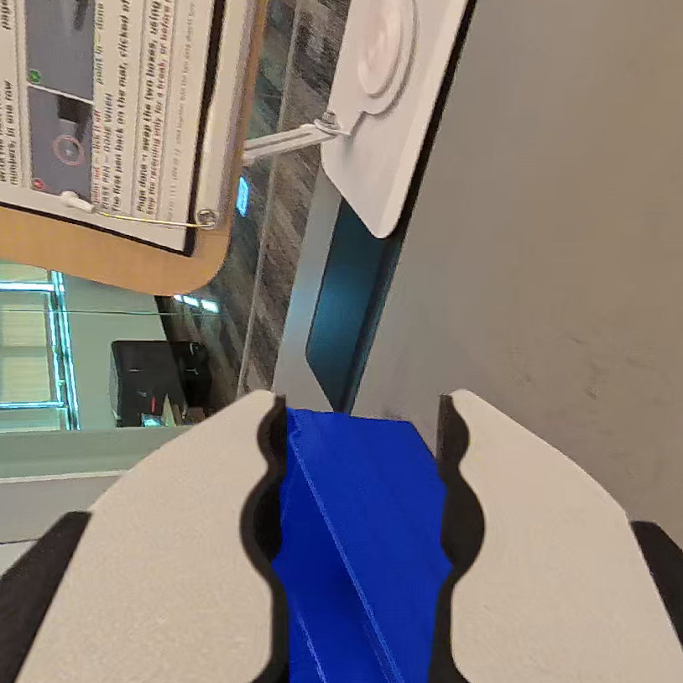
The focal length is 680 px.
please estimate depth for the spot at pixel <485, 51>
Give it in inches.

16.4

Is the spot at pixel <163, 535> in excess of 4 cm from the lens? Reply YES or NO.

YES.

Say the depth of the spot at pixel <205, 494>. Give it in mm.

96

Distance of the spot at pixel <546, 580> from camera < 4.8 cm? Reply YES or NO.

NO.

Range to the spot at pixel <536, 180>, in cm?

37.0

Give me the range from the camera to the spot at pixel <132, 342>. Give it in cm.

425.1

